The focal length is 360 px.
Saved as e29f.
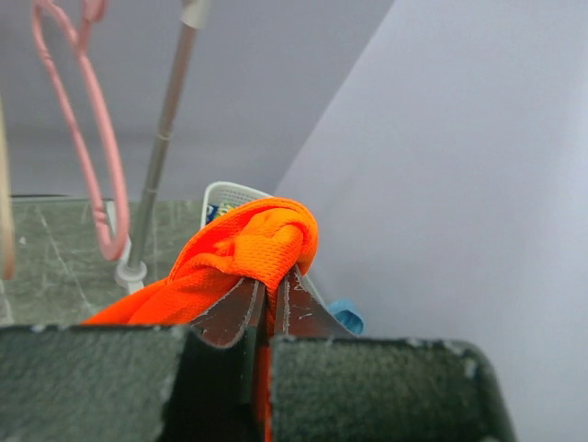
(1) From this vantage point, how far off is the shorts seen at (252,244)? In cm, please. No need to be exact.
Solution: I'd say 12 cm.
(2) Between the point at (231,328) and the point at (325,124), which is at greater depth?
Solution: The point at (325,124) lies farther out.
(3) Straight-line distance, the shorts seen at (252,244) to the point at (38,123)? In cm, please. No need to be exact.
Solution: Around 70 cm, point to point.
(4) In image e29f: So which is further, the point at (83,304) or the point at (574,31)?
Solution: The point at (83,304).
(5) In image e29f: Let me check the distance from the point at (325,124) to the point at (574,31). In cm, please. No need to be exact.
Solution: Somewhere around 53 cm.
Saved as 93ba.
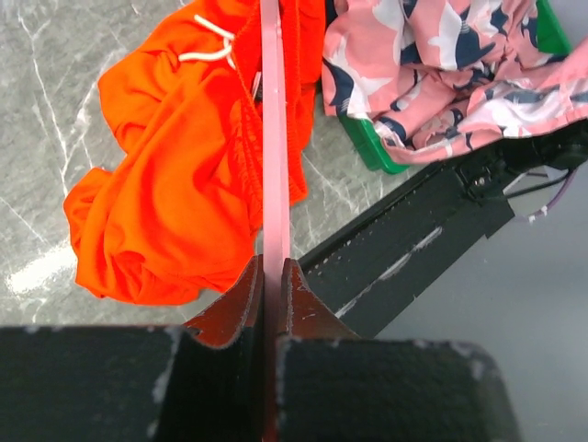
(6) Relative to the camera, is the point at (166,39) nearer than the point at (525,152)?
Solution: yes
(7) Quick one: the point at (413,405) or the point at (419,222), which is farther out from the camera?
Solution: It would be the point at (419,222).
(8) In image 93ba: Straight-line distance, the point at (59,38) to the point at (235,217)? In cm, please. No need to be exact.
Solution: My estimate is 28 cm.
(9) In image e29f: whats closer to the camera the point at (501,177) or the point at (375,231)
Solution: The closer one is the point at (501,177).
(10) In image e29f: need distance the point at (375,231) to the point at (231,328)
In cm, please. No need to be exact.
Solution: Best guess: 80 cm.
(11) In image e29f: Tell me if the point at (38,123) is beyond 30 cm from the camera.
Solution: yes
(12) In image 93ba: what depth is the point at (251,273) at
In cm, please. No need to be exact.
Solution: Somewhere near 12 cm.
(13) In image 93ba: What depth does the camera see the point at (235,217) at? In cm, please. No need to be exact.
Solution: Around 36 cm.
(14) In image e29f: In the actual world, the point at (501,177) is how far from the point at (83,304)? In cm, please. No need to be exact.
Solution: ~79 cm
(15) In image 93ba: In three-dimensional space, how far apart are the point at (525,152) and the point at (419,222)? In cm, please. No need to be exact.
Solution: Estimated: 17 cm.
